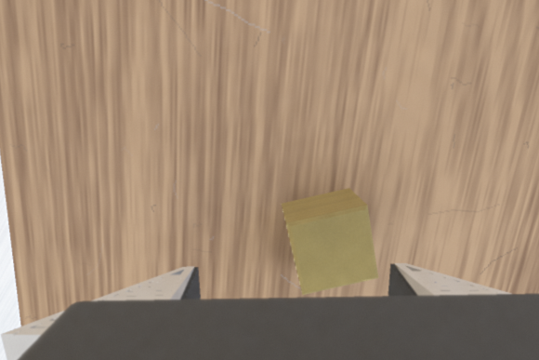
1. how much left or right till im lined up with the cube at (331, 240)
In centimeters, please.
1.3 right
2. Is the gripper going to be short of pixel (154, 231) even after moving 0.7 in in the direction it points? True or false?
True
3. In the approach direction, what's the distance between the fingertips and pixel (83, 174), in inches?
1.6
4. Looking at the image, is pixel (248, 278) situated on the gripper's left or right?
left
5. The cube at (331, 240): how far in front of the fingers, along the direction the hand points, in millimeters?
16
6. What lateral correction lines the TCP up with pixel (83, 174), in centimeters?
7.9 left
